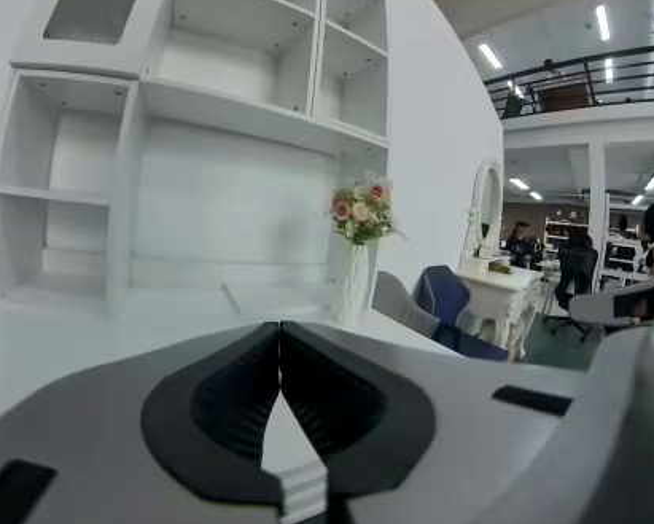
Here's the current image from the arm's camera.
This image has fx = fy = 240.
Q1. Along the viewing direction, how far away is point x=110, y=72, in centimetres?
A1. 24.1 cm or so.

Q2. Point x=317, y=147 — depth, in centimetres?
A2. Maybe 76.1 cm.

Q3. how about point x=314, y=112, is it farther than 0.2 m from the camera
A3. yes

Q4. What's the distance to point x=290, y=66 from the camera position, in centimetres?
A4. It's 56.4 cm away.

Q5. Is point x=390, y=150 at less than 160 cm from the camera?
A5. yes

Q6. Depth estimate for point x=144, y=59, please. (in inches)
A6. About 10.5 in.

